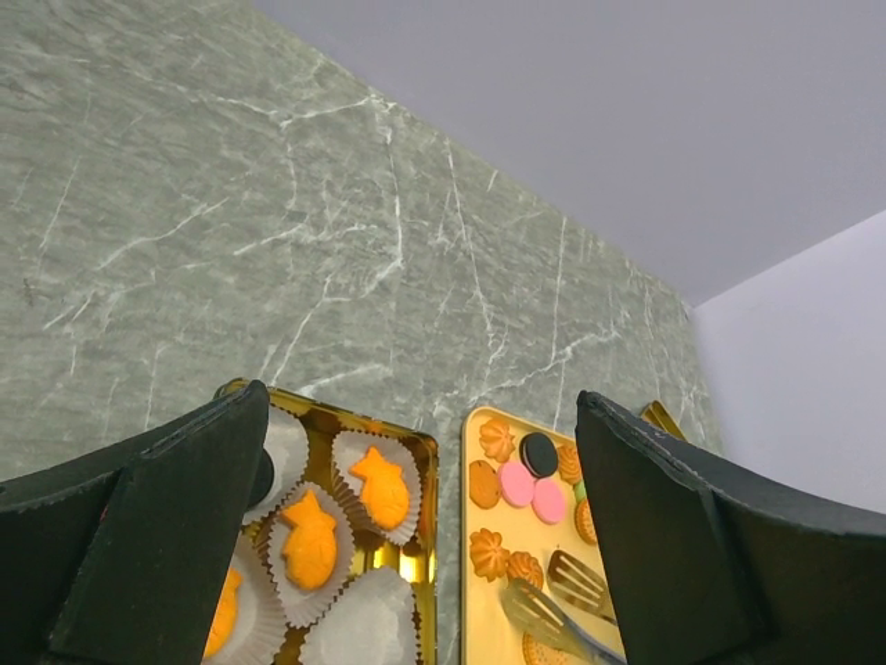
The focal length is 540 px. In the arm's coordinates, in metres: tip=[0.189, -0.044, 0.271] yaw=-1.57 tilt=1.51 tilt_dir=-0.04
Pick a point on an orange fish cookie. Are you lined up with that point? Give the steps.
Orange fish cookie: at (385, 495)
Spot straight below the gripper: (152, 561)
Error right in the picture ≈ 0.143 m
Error up in the picture ≈ 0.067 m
Picture right, in the arm's axes = (cos(yaw), sin(yaw)) = (cos(-1.57), sin(-1.57)) = (0.001, -1.000)
Picture up, in the arm's axes = (-sin(yaw), cos(yaw)) = (1.000, 0.001)
Move = error right × picture right + error up × picture up = 0.143 × (0.001, -1.000) + 0.067 × (1.000, 0.001) = (0.067, -0.143) m
Target = tip + move = (0.189, -0.044) + (0.067, -0.143) = (0.256, -0.187) m
Length of the move = √(0.067² + (-0.143)²) = 0.158 m
Lined up (within 0.02 m)? 0.158 ≥ 0.02, so no
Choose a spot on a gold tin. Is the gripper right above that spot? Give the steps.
Gold tin: at (321, 419)
Spot straight below the gripper: (152, 561)
Error right in the picture ≈ 0.081 m
Error up in the picture ≈ 0.110 m
Picture right, in the arm's axes = (cos(yaw), sin(yaw)) = (cos(-1.57), sin(-1.57)) = (0.001, -1.000)
Picture up, in the arm's axes = (-sin(yaw), cos(yaw)) = (1.000, 0.001)
Move = error right × picture right + error up × picture up = 0.081 × (0.001, -1.000) + 0.110 × (1.000, 0.001) = (0.110, -0.081) m
Target = tip + move = (0.189, -0.044) + (0.110, -0.081) = (0.299, -0.125) m
Length of the move = √(0.110² + (-0.081)²) = 0.137 m
Lined up (within 0.02 m)? 0.137 ≥ 0.02, so no
